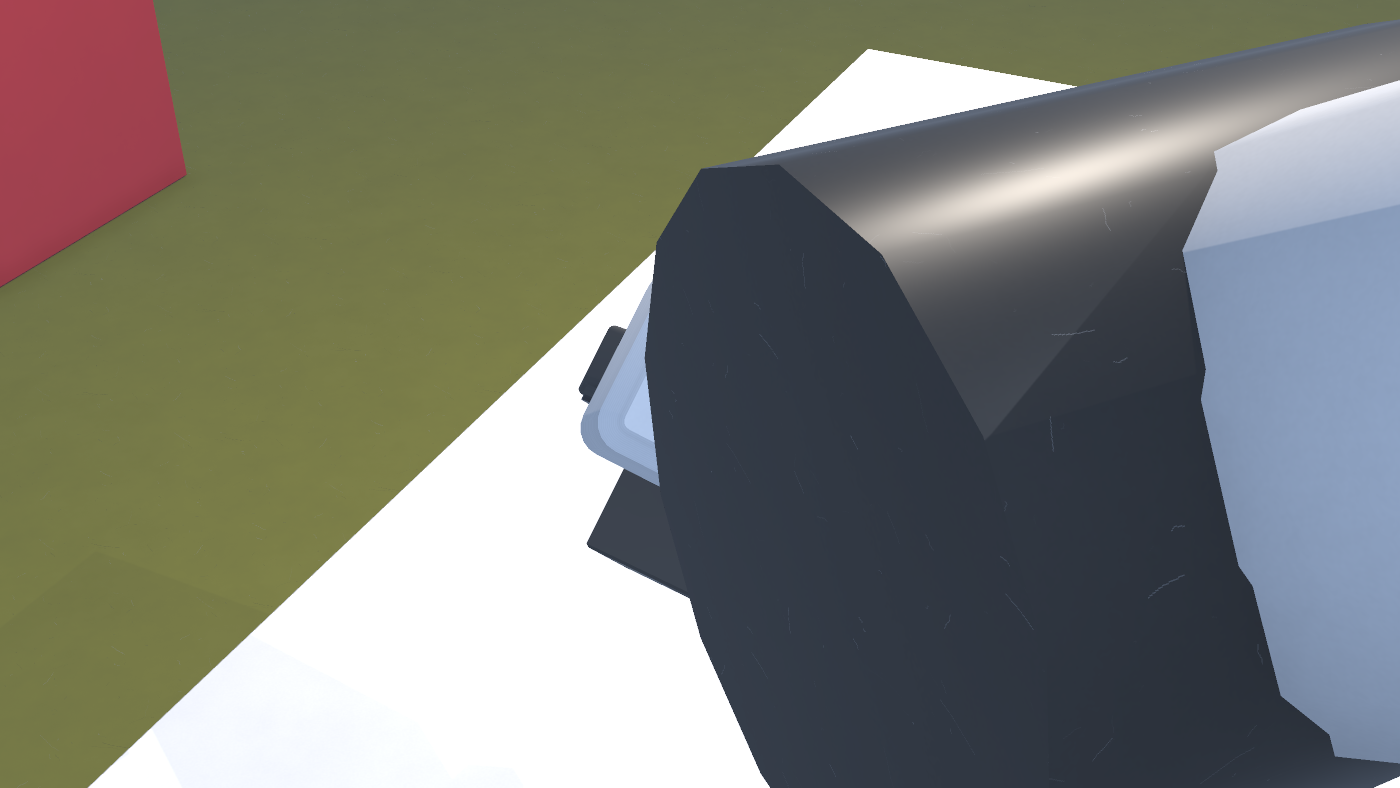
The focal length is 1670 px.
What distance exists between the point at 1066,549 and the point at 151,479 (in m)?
1.751

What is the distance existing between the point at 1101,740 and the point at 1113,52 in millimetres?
2742

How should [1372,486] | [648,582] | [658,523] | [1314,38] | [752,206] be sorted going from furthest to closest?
1. [648,582]
2. [658,523]
3. [1314,38]
4. [752,206]
5. [1372,486]

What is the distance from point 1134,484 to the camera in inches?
6.61

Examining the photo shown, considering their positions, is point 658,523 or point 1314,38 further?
point 658,523

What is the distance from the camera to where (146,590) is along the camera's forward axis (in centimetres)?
164.6

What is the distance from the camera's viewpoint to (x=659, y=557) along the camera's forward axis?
0.459m

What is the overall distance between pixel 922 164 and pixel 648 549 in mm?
283

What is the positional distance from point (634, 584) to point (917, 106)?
0.447m

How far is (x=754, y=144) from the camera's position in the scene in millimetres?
2480

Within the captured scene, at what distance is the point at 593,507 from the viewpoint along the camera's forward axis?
2.135ft

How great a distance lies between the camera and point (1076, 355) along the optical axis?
0.170 metres

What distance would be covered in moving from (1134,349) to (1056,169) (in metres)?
0.027

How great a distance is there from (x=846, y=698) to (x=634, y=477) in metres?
0.263

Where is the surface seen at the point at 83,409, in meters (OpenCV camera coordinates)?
(-0.706, 0.018, 1.908)

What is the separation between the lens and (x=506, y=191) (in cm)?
235.6

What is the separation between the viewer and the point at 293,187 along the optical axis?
236.9cm

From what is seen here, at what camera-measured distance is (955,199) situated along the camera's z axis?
0.598ft

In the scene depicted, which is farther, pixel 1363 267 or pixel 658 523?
pixel 658 523

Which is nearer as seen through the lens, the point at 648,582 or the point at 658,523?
the point at 658,523

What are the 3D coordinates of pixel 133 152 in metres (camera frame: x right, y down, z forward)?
(-0.778, -0.332, 2.288)

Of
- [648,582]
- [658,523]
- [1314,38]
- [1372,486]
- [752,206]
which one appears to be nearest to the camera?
[1372,486]

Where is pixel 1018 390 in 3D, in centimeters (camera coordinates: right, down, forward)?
(3.2, 0.0, 16.6)
